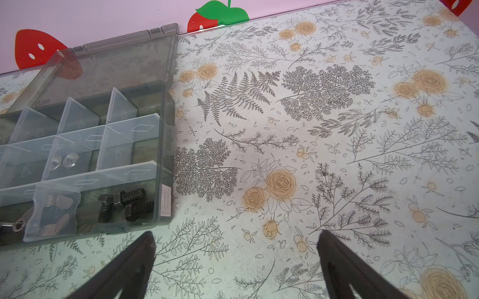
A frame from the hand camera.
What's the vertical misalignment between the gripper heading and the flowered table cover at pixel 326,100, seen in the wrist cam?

up by 2.6cm

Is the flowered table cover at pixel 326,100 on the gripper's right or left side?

right

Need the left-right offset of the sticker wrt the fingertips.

left by 8.3cm

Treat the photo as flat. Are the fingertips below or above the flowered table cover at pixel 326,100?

below

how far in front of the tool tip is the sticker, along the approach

8.7cm

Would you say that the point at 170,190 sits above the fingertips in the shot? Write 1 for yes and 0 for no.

1

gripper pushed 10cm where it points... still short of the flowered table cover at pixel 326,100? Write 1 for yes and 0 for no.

1

